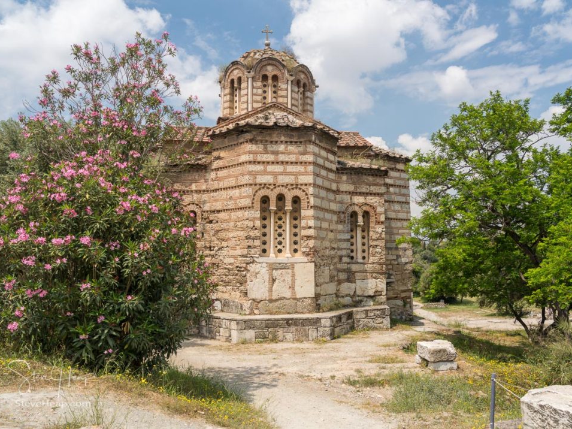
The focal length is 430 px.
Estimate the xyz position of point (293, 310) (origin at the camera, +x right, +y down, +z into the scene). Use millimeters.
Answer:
(215, 2618, 11811)

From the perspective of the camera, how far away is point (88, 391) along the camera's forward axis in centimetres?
510

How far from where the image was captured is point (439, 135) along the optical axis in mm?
11724

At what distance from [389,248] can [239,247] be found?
21.7 ft

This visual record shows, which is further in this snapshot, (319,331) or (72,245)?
(319,331)

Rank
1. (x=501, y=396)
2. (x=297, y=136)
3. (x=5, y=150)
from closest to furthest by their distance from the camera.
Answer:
(x=501, y=396)
(x=297, y=136)
(x=5, y=150)

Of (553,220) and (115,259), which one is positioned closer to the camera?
(115,259)

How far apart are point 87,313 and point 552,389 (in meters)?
6.10

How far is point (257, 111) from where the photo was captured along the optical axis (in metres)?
13.9

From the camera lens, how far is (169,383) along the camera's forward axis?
6259 millimetres

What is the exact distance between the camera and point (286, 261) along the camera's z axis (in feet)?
39.1

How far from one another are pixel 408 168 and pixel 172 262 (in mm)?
7567

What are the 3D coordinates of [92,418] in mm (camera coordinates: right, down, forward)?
(-1935, 2040, 4336)

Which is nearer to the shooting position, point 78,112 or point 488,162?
point 78,112

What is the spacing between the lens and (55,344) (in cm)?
615

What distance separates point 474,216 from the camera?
33.2ft

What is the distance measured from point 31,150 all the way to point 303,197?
7.84m

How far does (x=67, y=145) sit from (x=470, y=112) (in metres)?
9.62

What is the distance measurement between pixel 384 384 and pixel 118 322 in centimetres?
477

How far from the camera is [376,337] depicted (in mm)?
12166

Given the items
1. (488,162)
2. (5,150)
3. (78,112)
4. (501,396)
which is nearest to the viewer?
(501,396)

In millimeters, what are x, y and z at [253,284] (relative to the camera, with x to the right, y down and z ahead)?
(-877, 1912, 11722)

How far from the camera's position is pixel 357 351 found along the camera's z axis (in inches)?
407
